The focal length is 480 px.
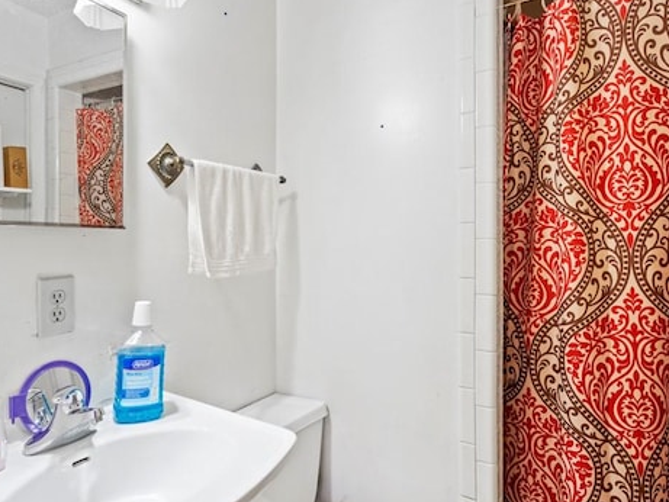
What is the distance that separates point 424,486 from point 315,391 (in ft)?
1.34

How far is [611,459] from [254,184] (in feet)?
3.63

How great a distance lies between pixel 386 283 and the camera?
1.38m

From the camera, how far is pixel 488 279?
122 centimetres

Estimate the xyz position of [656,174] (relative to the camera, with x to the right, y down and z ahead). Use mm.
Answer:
(712, -167, 1113)

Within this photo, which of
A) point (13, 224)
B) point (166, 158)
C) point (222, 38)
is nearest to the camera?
point (13, 224)

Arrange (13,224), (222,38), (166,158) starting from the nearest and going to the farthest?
(13,224) < (166,158) < (222,38)

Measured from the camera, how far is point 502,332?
1270mm

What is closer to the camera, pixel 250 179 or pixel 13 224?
pixel 13 224

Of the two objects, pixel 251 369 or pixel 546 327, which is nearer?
pixel 546 327

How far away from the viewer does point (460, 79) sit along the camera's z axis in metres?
1.28

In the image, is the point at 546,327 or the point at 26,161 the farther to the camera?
the point at 546,327

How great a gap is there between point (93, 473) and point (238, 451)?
26 centimetres

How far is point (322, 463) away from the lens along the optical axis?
4.84ft

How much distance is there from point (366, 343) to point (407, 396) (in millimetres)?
188

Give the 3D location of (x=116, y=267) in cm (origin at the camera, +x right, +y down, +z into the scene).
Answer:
(-49, 4, 104)

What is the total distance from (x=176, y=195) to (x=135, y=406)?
1.70 feet

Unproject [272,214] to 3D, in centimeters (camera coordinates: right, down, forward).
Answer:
(-18, -11, 139)

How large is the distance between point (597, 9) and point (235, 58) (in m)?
0.93

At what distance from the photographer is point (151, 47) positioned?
3.72ft

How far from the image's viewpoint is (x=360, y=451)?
1411mm

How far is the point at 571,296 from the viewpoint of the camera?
46.3 inches

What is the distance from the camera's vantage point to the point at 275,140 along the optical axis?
1555 millimetres
